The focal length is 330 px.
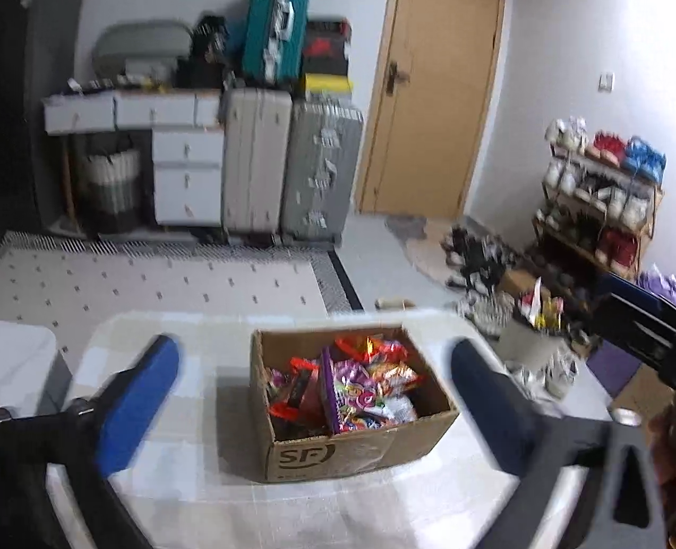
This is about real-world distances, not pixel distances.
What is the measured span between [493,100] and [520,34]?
0.682 m

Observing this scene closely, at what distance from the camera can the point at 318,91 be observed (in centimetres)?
146.2

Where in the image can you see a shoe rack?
(599, 198)

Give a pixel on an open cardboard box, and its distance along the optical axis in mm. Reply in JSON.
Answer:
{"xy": [355, 453], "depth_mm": 305}

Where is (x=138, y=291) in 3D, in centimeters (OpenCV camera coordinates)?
(-85.9, 8.7, 122.3)

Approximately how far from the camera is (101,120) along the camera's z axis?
103.6 cm

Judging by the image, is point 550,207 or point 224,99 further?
point 550,207

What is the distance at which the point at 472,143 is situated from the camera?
95.08 inches

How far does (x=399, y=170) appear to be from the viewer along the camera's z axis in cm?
231.4

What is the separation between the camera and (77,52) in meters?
1.071

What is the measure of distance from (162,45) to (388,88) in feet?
4.831

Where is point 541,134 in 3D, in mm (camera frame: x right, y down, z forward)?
(1529, -992, 1904)

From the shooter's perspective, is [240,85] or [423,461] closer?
[423,461]

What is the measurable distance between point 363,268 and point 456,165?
1.401 m

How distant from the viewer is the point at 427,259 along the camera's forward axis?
2.003m

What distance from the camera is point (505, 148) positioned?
2298 mm

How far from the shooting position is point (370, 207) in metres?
2.386

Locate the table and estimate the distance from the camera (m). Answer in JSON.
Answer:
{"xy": [217, 522], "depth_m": 0.253}

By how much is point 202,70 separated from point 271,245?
0.968m

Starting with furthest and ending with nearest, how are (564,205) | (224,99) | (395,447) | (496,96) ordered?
(496,96)
(564,205)
(224,99)
(395,447)

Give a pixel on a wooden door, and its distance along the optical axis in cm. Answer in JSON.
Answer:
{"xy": [435, 82], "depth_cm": 202.4}
